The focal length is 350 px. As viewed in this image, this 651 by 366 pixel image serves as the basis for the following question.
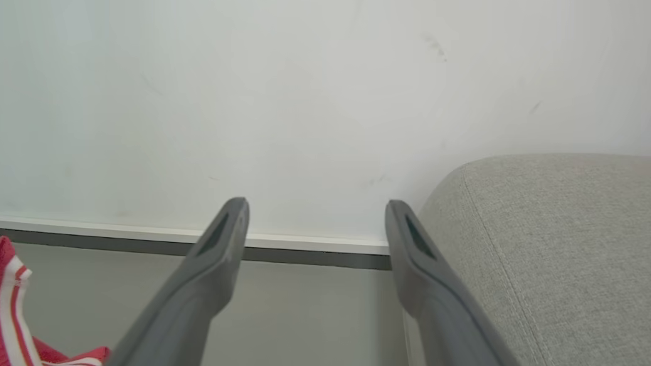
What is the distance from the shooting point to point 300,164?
0.591 meters

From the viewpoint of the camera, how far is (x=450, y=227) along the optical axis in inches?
14.04

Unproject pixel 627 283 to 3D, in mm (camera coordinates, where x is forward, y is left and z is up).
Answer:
(226, -204, -68)

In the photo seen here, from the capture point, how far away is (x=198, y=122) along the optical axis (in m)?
0.561

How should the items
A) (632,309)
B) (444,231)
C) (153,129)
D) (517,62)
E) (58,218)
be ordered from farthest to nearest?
(58,218), (153,129), (517,62), (444,231), (632,309)

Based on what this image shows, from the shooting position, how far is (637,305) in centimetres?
21.3

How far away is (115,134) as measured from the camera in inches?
22.99

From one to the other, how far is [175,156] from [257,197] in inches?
6.29

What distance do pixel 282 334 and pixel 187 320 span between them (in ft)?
1.838

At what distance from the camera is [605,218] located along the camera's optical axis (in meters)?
0.278

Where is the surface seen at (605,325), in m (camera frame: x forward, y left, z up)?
(0.209, -0.175, -0.089)

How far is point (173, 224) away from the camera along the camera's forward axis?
2.255 feet

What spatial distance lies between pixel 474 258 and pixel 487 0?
335mm

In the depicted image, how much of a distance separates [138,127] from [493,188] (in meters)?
0.544

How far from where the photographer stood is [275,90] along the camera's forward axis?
52.3cm

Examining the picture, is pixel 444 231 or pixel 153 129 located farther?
pixel 153 129

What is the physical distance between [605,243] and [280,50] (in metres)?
0.431

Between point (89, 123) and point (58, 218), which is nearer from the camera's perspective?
point (89, 123)

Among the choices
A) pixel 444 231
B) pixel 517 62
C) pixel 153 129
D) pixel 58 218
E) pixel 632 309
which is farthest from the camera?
pixel 58 218

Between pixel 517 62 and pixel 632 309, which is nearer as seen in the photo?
pixel 632 309

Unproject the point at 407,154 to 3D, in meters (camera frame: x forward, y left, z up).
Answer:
(0.565, -0.132, 0.046)

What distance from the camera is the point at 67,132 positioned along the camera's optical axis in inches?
23.14

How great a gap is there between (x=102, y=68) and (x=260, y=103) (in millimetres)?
249
